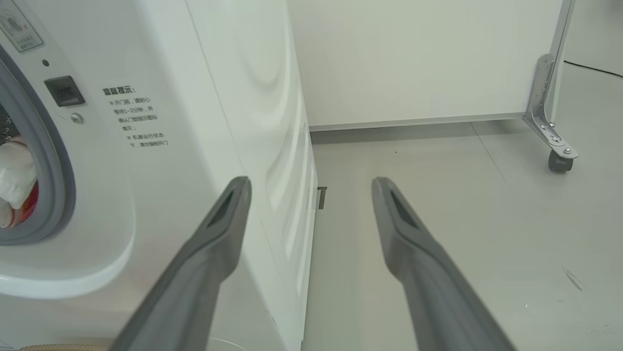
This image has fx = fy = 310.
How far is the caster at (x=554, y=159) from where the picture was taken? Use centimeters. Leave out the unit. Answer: 77.5
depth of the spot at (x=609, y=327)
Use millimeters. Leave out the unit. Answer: 486
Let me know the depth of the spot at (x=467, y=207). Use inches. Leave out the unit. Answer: 29.2
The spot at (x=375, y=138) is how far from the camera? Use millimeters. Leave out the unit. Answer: 1050
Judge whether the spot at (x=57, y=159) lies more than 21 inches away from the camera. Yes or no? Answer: No.
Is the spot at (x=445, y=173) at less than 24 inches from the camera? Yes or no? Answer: No.
